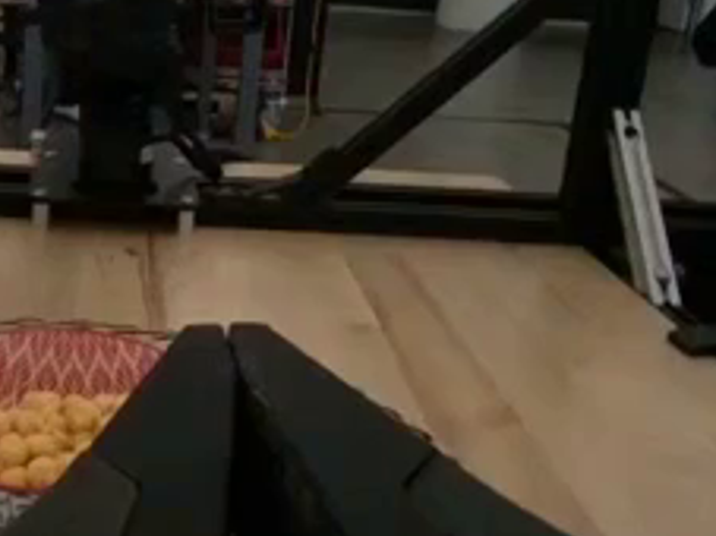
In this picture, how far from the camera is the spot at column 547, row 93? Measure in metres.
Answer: about 5.657 metres
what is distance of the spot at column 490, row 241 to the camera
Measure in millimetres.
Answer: about 820 millimetres
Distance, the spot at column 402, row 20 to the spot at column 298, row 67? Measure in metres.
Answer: about 1.164 metres
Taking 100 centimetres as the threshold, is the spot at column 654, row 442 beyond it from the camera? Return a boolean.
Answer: false
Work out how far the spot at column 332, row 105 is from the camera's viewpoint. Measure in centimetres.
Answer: about 506.7 centimetres
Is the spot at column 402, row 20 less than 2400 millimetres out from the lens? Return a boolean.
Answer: false
